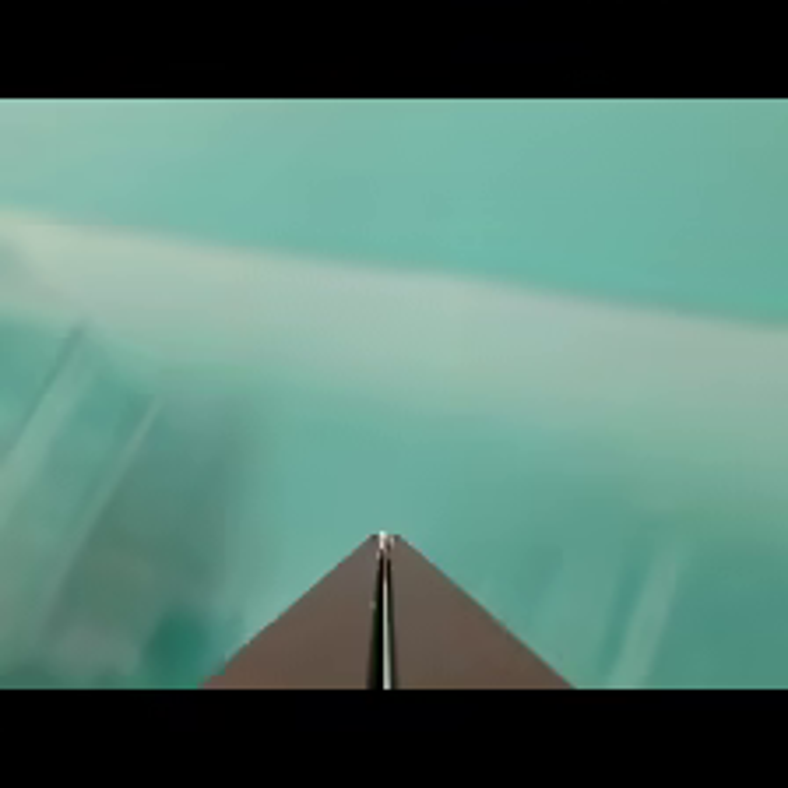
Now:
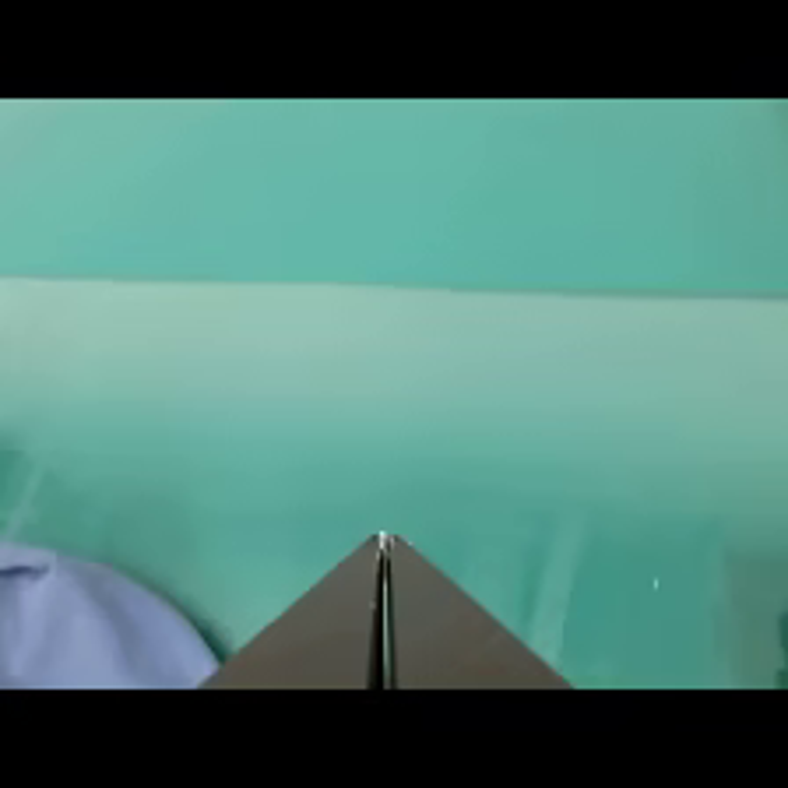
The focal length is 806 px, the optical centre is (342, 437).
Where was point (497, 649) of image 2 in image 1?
on the gripper
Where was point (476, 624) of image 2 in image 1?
on the gripper
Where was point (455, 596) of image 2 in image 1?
on the gripper
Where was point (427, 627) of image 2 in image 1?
on the gripper
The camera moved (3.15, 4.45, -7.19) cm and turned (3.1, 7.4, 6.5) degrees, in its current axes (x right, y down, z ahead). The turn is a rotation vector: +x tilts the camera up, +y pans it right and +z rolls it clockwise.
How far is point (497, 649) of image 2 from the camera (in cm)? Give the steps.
Same point in image 1: it moves with the camera, so can't triangulate
Depth by eye ≈ 11.4 cm
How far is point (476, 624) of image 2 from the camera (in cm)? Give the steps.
Same point in image 1: it moves with the camera, so can't triangulate
Depth by eye ≈ 12.3 cm
